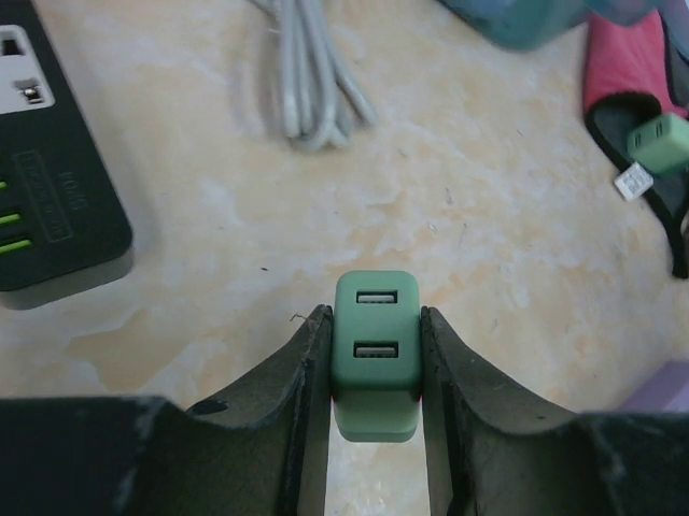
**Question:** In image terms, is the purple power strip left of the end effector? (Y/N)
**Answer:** N

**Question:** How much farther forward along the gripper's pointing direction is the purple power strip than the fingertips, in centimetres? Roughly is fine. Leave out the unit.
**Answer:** 4

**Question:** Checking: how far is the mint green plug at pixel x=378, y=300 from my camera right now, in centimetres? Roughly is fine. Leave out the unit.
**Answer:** 14

